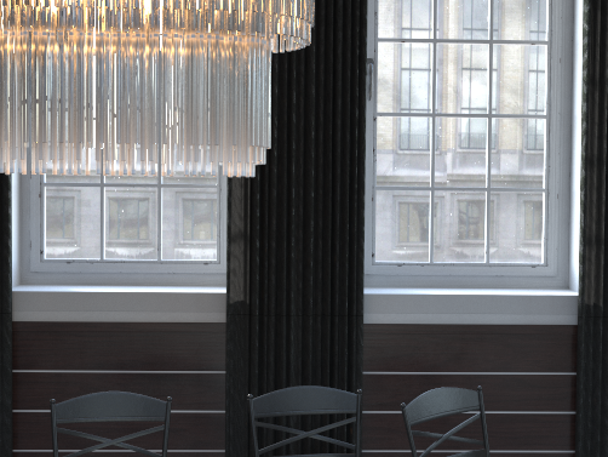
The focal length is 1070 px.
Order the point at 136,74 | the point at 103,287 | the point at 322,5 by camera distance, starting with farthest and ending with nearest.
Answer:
the point at 103,287, the point at 322,5, the point at 136,74

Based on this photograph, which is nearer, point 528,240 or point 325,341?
point 325,341

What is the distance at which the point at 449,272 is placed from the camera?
5.02 meters

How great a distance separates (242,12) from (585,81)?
233 centimetres

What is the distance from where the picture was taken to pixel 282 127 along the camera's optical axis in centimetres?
460

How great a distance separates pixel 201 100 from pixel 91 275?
97.3 inches

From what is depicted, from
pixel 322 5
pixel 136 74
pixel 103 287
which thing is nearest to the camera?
pixel 136 74

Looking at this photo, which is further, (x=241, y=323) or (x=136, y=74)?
(x=241, y=323)

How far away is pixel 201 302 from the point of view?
4.69m

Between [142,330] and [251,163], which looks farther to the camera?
[142,330]

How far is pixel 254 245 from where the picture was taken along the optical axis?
4600 mm

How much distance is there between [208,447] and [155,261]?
908 millimetres

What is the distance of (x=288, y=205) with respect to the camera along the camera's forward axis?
4628 millimetres

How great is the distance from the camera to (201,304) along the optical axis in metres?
4.69

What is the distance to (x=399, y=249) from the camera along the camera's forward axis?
199 inches

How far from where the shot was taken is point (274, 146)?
4.58m

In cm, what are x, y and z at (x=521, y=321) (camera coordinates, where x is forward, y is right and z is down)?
(470, 96, 41)

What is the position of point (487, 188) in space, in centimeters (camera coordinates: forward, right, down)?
(502, 86, -19)

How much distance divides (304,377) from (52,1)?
2.37m

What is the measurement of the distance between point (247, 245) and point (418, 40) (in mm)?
1284

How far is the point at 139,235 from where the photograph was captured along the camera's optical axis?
198 inches

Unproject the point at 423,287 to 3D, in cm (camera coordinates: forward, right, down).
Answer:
(502, 56, 28)

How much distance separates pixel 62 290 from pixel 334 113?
4.66ft
